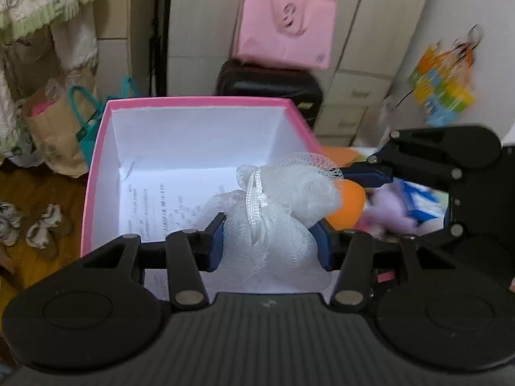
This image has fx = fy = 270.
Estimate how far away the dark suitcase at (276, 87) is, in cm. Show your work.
Real size ≈ 37.0 cm
Endpoints: (220, 69), (322, 103)
Size in pixels = √((322 − 220)² + (103 − 69)²) = 108 px
Distance = focal length × real size / size in pixels = 270 × 37.0 / 108 = 92.5 cm
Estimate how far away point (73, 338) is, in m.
0.04
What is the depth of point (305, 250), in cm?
11.2
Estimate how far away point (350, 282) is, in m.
0.06
